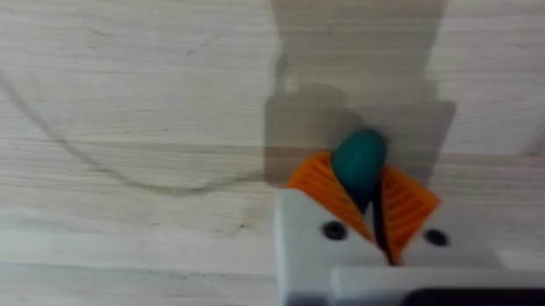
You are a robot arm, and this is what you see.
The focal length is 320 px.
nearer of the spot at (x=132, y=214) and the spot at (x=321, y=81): The spot at (x=321, y=81).
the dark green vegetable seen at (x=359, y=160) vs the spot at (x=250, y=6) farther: The dark green vegetable seen at (x=359, y=160).
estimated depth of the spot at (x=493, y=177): 8.1 inches.
